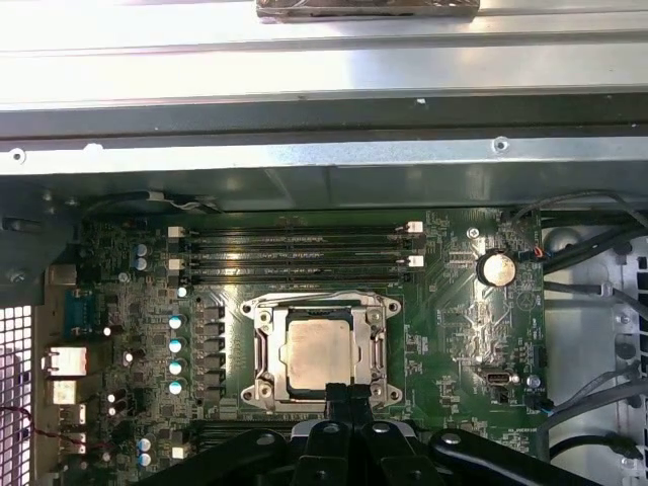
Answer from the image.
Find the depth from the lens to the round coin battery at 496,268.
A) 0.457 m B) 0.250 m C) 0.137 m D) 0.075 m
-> B) 0.250 m
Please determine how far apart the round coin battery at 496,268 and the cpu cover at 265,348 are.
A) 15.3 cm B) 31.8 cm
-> A) 15.3 cm
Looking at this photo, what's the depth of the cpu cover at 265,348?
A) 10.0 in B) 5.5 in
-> A) 10.0 in
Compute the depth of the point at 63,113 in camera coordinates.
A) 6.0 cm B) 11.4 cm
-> B) 11.4 cm
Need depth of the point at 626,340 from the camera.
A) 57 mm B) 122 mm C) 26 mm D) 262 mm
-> D) 262 mm
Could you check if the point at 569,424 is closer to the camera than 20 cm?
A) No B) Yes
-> A) No
